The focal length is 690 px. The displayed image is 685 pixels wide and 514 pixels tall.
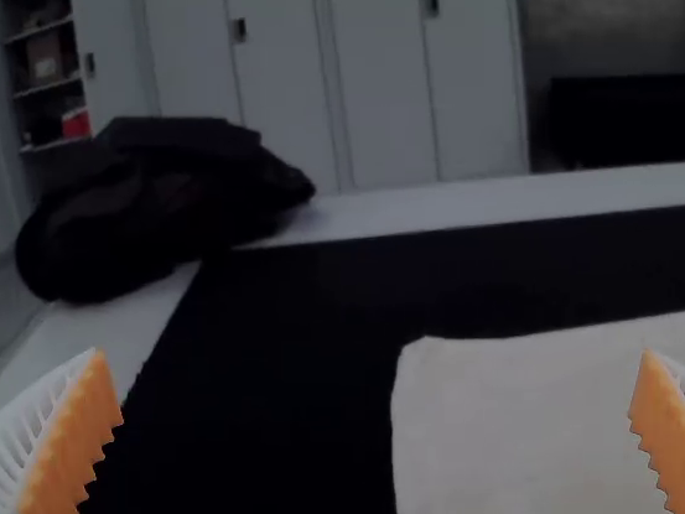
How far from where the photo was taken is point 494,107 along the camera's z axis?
336.4 centimetres

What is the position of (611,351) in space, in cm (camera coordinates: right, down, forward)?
(22.8, 8.1, 54.0)

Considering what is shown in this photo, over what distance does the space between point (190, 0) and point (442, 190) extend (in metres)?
2.736

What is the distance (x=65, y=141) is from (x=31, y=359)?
126.15 inches

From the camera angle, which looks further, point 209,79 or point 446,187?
point 209,79

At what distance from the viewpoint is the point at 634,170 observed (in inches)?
41.57

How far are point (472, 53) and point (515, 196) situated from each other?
250.5cm

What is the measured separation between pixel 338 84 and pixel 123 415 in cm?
304.4

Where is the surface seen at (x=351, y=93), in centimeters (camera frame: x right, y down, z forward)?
(3.9, -83.6, 342.0)

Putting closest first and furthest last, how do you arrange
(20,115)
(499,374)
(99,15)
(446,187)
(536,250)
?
(499,374), (536,250), (446,187), (99,15), (20,115)

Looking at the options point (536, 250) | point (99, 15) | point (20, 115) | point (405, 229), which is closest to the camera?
point (536, 250)

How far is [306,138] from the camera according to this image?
3523 millimetres

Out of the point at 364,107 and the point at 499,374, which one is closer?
the point at 499,374

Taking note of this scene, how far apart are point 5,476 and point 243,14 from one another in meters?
3.513

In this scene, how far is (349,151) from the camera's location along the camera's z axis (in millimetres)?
3524

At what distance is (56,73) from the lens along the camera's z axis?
3.543 metres

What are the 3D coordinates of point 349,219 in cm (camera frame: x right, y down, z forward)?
(1.1, -5.4, 100.1)

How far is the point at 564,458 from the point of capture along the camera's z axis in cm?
42.1

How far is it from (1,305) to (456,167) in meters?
2.447

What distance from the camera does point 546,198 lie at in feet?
3.163

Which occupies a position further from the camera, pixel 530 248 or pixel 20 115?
pixel 20 115

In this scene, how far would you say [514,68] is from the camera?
10.782 ft

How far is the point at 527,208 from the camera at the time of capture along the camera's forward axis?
36.53 inches
